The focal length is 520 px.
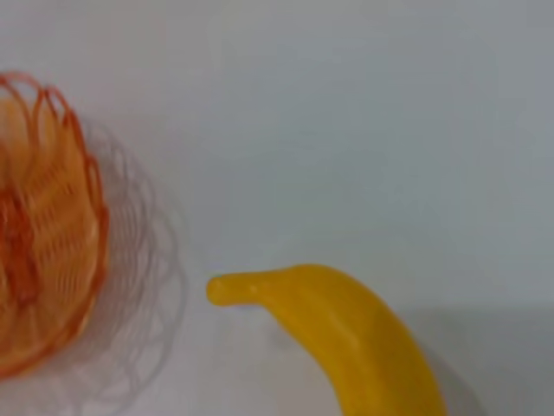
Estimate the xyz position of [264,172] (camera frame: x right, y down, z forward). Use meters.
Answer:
(-0.010, -0.021, 0.297)

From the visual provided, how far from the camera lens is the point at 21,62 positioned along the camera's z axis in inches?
14.54

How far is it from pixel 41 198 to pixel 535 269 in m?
0.263

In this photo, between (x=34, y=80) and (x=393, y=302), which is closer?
(x=393, y=302)

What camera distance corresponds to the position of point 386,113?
30.5 cm

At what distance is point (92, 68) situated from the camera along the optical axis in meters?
0.357

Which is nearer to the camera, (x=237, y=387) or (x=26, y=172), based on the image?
(x=237, y=387)

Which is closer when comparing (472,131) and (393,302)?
(393,302)

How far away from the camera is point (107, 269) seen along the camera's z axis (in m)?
0.280

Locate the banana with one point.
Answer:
[346, 333]

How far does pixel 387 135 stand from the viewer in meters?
0.297

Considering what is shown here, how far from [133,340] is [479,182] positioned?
193 millimetres

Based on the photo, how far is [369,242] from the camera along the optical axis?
0.267 meters

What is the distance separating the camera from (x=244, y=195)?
0.955 ft

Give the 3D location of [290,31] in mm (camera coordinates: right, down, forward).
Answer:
(5, -117, 349)

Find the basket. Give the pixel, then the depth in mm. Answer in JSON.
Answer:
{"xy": [43, 235], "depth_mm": 288}

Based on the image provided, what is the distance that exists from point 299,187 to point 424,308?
0.092m

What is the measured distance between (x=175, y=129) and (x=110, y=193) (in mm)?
55

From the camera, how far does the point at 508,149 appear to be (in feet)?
0.924
